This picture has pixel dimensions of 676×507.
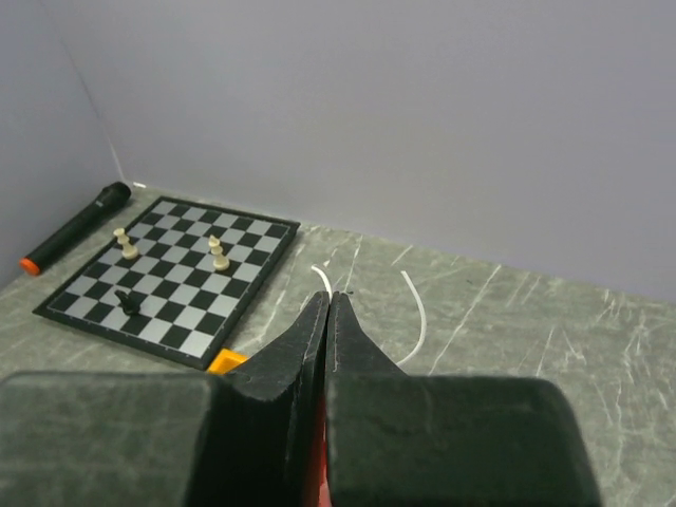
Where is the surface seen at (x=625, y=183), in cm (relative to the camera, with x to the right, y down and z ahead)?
(36.6, -8.9, 53.7)

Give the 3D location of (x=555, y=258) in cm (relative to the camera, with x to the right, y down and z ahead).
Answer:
(32.8, 1.1, 64.6)

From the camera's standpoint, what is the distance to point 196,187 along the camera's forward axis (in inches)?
33.83

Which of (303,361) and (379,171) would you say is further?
(379,171)

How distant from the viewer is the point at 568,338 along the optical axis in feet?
1.891

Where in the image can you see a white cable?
(423, 323)

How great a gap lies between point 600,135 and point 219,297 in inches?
22.44

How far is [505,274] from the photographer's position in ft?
2.200

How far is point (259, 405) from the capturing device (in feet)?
0.143

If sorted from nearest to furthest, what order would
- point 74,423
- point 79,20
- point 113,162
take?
point 74,423, point 79,20, point 113,162

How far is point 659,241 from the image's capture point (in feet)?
1.866

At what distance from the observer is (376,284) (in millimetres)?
668

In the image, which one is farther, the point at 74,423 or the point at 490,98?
the point at 490,98

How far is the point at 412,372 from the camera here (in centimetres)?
55.2

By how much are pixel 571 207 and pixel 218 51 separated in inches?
22.75

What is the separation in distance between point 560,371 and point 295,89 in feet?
1.799

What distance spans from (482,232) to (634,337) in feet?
0.836

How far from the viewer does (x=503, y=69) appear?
508 millimetres
